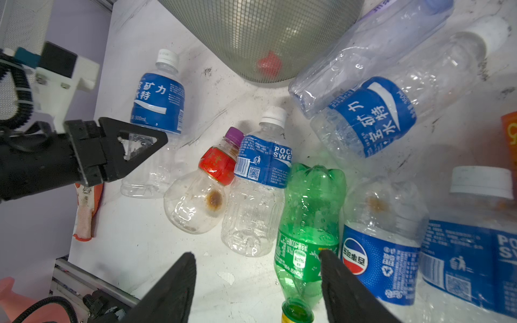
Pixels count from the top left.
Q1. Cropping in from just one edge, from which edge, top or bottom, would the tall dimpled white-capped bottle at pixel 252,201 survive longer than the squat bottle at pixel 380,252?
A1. Bottom

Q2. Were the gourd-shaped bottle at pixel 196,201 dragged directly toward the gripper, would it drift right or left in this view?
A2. Right

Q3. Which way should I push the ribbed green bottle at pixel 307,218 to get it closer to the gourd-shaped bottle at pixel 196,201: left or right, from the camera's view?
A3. Left

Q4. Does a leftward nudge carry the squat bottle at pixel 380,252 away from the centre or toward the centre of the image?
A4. Toward the centre

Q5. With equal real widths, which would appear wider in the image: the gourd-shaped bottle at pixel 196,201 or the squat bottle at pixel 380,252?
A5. The squat bottle

